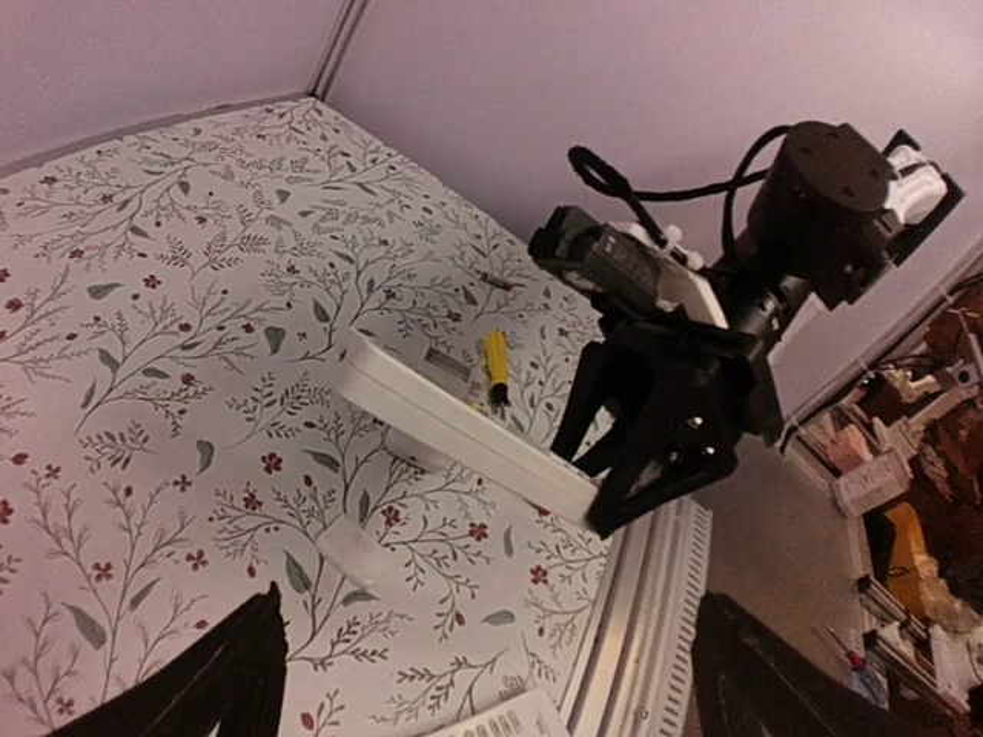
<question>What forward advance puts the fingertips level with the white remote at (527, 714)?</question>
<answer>Estimated 10.6 cm.</answer>
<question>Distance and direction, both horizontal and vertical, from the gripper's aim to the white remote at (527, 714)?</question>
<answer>Slide 2.6 cm to the right and 25.7 cm down.</answer>
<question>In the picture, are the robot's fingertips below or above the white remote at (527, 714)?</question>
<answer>The robot's fingertips appear above the white remote at (527, 714) in the picture.</answer>
